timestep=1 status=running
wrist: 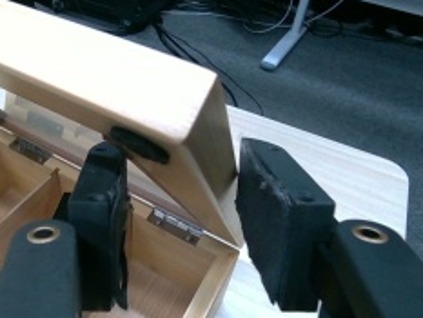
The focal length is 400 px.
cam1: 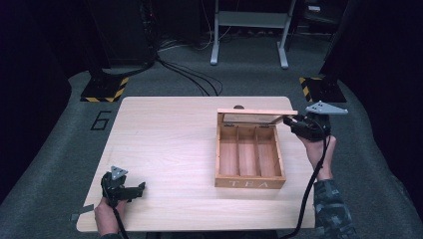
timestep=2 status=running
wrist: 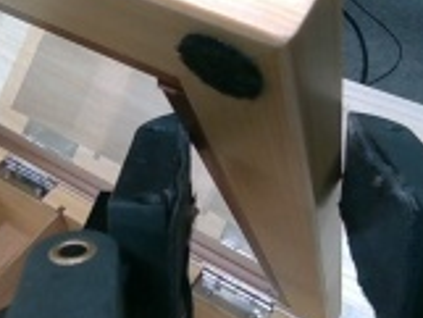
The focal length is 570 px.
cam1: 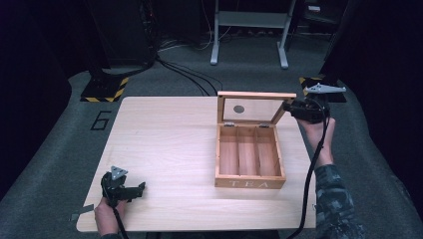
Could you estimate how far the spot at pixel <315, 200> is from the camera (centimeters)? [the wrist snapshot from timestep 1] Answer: 7.6 centimeters
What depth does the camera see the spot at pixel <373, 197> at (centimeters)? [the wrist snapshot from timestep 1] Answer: 43.2 centimeters
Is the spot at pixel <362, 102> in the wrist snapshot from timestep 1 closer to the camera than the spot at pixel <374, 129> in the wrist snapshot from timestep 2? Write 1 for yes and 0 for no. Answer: 0
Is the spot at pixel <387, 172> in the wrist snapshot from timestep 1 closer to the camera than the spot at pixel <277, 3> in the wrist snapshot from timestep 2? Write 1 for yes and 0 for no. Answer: 0
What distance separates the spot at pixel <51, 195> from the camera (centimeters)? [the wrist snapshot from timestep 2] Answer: 31.0 centimeters
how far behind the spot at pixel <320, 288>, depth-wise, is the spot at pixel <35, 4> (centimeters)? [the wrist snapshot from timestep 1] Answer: 149.2 centimeters
